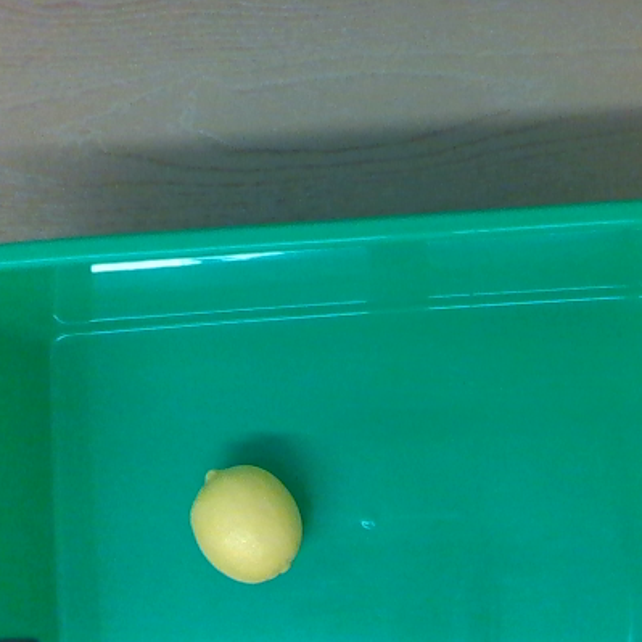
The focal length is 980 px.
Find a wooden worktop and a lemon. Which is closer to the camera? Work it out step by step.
Wooden worktop: at (375, 32), depth ≈ 56.2 cm
Lemon: at (246, 525), depth ≈ 48.8 cm
Comparison: 48.8 < 56.2
Closer: lemon
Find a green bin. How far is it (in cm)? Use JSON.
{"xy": [343, 234], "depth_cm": 42.2}
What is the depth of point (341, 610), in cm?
53.6
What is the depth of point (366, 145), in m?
0.559
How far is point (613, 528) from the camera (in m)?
0.533
